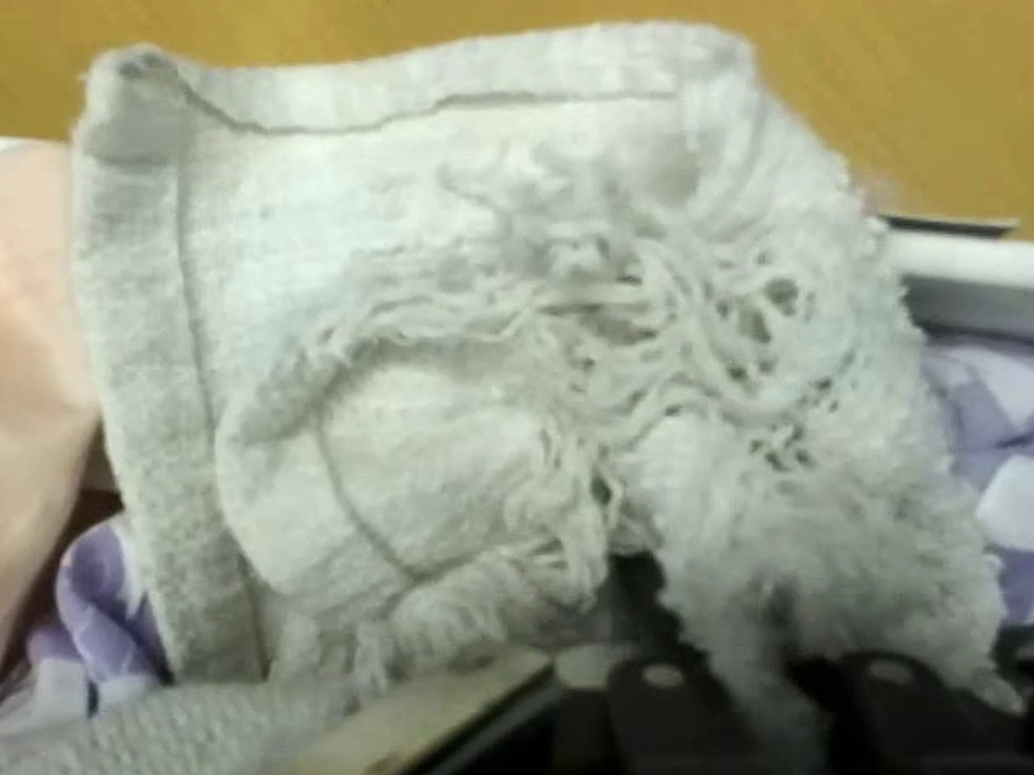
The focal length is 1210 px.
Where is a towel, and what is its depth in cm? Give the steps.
Position in the image: (444, 236)
Edge pixels: (105, 418), (927, 378)
Span in pixels = √((927 − 105)² + (418 − 378)²) = 823 px
Actual span ≈ 10.6 cm
Depth = focal length × actual span ÷ span in pixels = 1210 × 10.6 ÷ 823 = 15.6 cm
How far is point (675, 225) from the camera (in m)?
0.155
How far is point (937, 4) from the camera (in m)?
0.319
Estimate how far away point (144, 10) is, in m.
0.348
